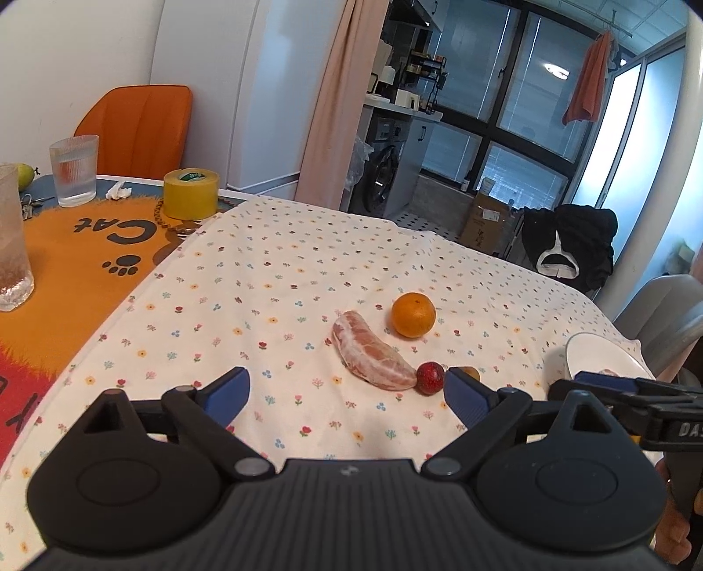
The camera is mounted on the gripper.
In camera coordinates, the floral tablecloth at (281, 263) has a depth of 354 millimetres.
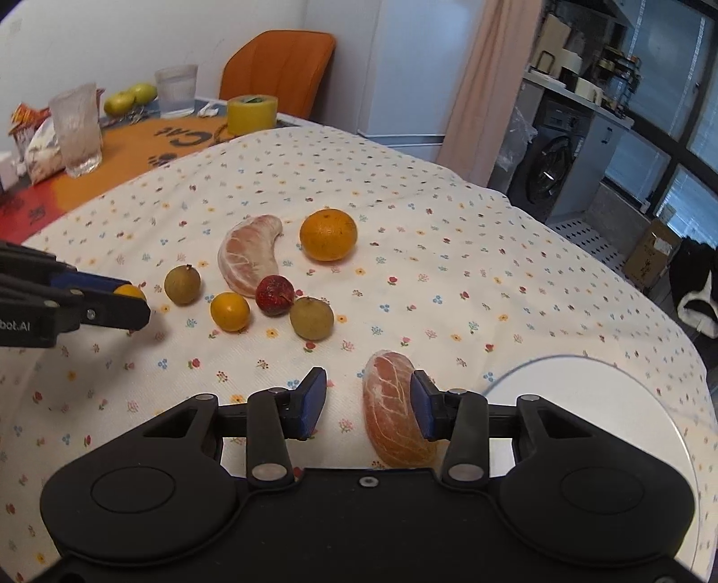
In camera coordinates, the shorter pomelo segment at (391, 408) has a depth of 162 millimetres.
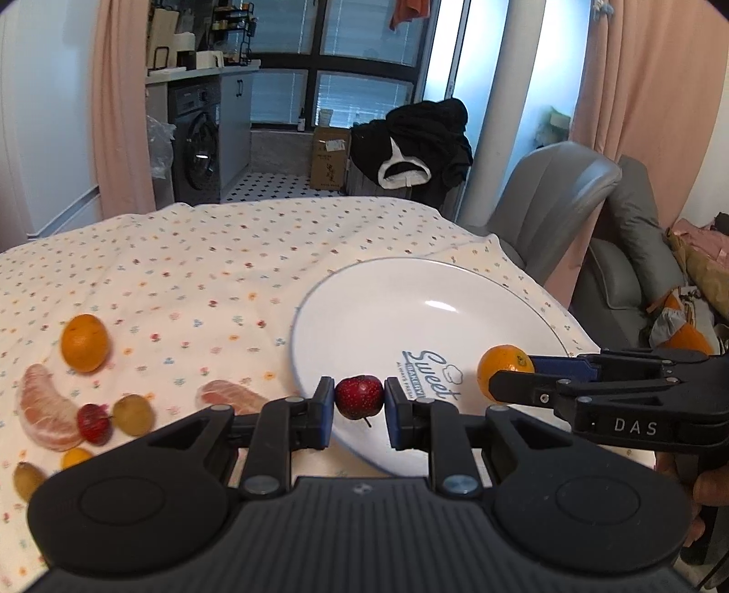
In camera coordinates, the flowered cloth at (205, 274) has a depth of 296 millimetres.
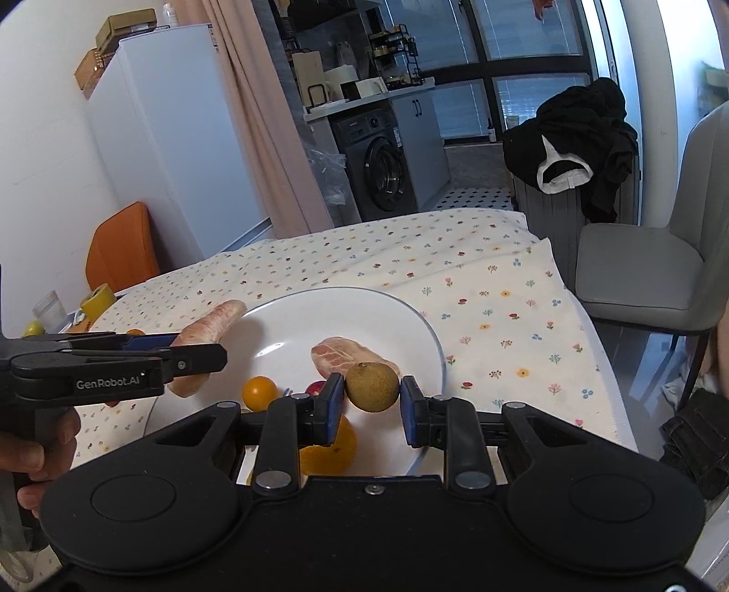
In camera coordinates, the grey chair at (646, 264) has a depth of 666 millimetres.
